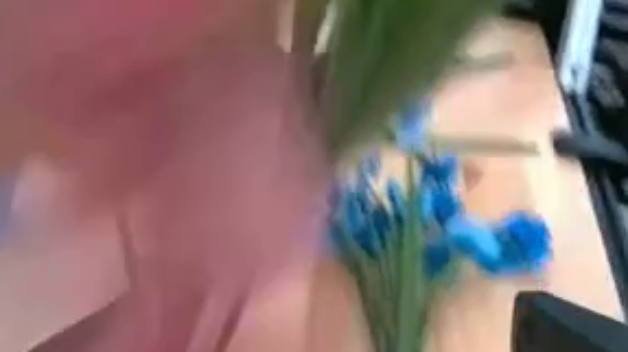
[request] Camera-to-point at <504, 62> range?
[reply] 0.641 m
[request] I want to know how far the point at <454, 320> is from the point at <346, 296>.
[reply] 0.061 m
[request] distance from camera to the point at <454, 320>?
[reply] 0.398 m
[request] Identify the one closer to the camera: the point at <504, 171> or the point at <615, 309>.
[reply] the point at <615, 309>
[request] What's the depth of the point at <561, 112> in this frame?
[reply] 0.596 m
